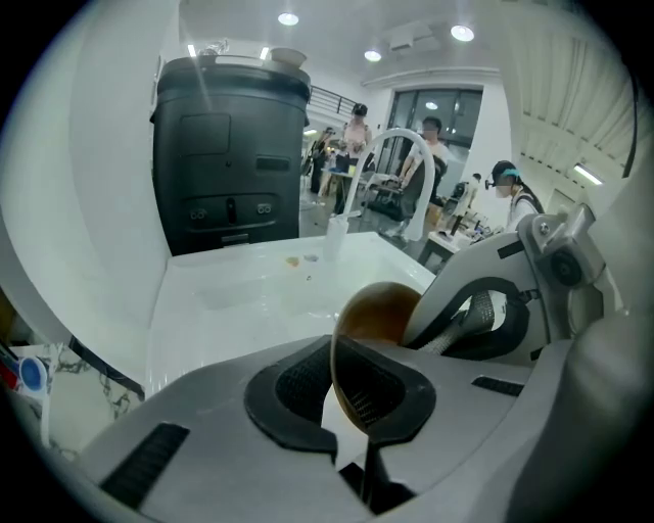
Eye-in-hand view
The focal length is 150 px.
What's the camera depth reading for the spot at x=238, y=283 (metres)? Digits only.
Answer: 0.324
Depth estimate for the spot at x=409, y=292, please. Use metres. Digits only.
Answer: 0.137
Along the viewing direction, how far away is the spot at x=249, y=313 (metres)? Digits only.
Answer: 0.298
Tell me the distance from the viewpoint to the spot at x=199, y=289. Use metres. Digits only.
Answer: 0.270
Depth-wise, the spot at x=431, y=235 or the spot at x=384, y=127: which comes first?
Answer: spot at x=431, y=235
